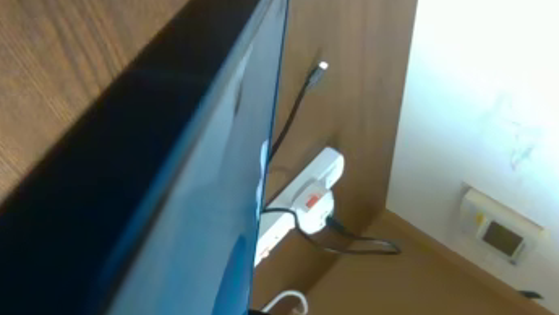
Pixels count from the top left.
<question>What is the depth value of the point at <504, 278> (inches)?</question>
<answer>Roughly 40.2 inches.</answer>
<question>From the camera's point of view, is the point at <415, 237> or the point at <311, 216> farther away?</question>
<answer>The point at <415, 237> is more distant.</answer>
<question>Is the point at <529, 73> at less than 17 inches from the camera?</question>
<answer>No</answer>
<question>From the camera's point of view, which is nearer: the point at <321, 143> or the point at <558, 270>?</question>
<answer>That would be the point at <321, 143>.</answer>
